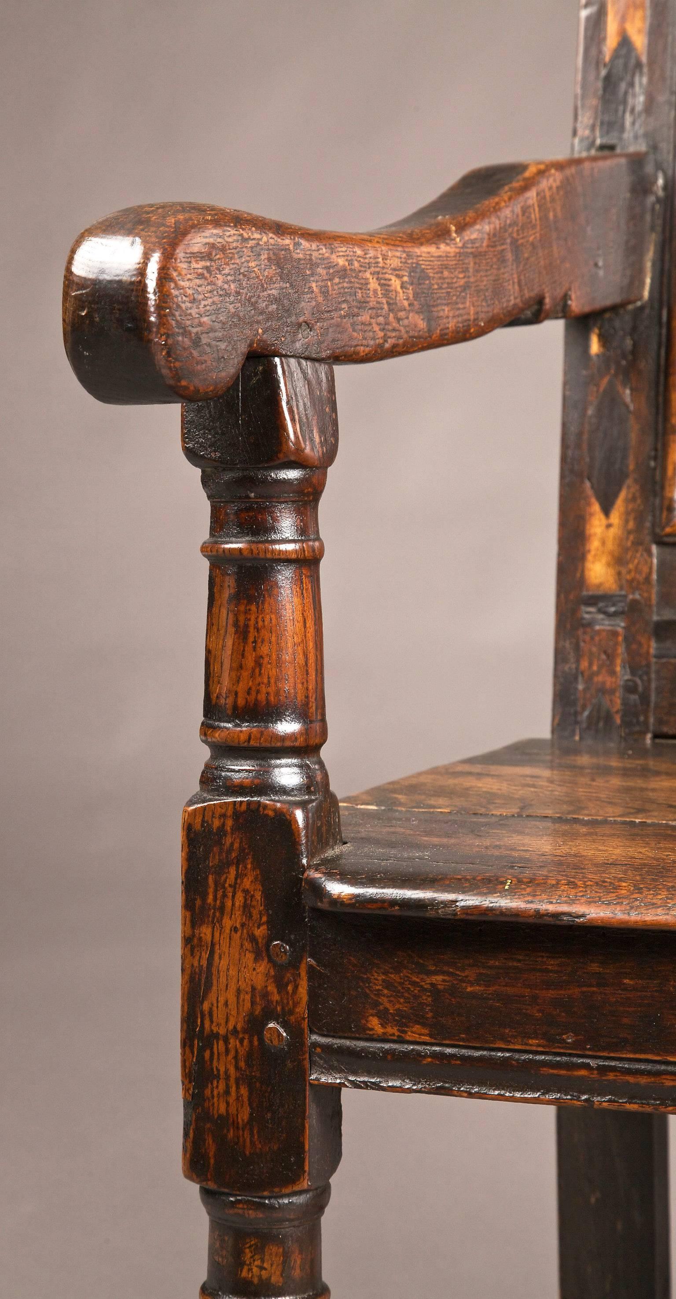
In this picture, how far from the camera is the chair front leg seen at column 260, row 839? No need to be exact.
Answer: 1113mm.
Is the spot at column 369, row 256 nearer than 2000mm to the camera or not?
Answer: yes
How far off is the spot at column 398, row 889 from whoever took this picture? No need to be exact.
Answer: About 1078mm.
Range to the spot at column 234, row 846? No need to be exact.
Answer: Estimated at 1118mm.
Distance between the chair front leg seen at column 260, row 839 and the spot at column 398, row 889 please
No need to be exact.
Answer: Roughly 73mm.
